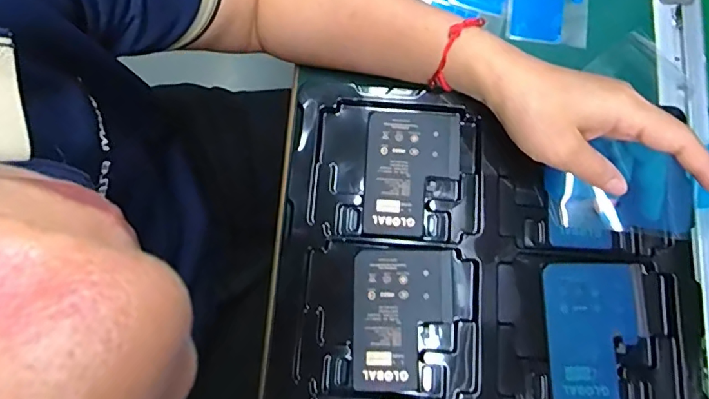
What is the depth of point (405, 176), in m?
0.35
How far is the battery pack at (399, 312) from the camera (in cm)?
33.4
